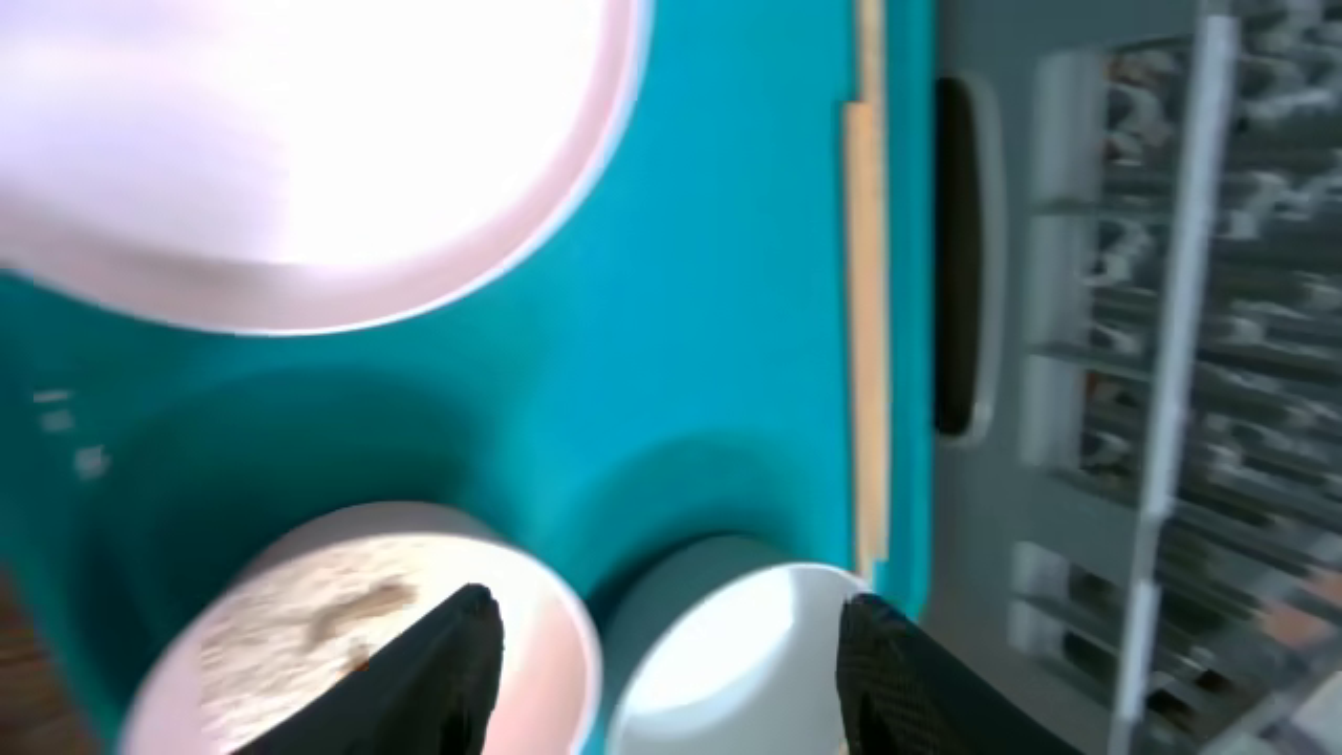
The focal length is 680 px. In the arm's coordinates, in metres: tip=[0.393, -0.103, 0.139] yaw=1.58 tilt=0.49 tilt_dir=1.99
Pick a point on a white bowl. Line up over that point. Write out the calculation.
White bowl: at (365, 542)
Going straight down, the gripper lands at: (475, 374)
Offset right in the image ≈ -0.038 m
Offset up in the image ≈ -0.035 m
Image right, in the arm's axes = (cos(yaw), sin(yaw)) = (cos(1.58), sin(1.58)) = (-0.009, 1.000)
Image up, in the arm's axes = (-sin(yaw), cos(yaw)) = (-1.000, -0.009)
Move = offset right × image right + offset up × image up = -0.038 × (-0.009, 1.000) + (-0.035) × (-1.000, -0.009) = (0.035, -0.038) m
Goal = tip + move = (0.393, -0.103) + (0.035, -0.038) = (0.428, -0.141) m
Distance to move = √(0.035² + (-0.038)²) = 0.052 m
Lined up before moving (within 0.02 m)? 0.052 ≥ 0.02, so no
